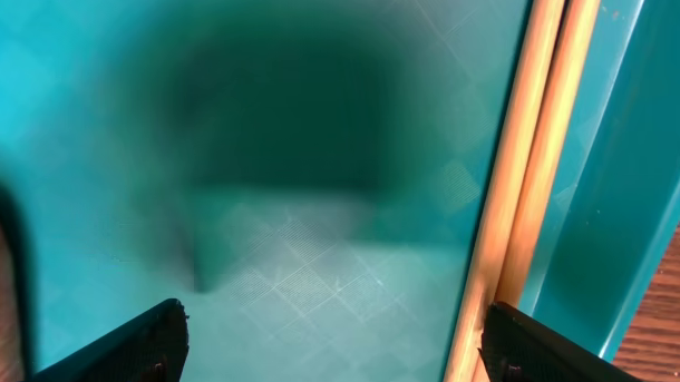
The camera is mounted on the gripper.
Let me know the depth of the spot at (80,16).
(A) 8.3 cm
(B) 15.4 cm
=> (A) 8.3 cm
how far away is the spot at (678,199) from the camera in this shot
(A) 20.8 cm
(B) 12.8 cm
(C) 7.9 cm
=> (C) 7.9 cm
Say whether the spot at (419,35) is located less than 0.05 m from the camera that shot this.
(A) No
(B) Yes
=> (A) No
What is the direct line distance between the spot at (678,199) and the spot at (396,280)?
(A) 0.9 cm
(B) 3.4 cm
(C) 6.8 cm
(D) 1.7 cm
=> (C) 6.8 cm
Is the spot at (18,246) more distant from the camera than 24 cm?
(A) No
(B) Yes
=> (A) No
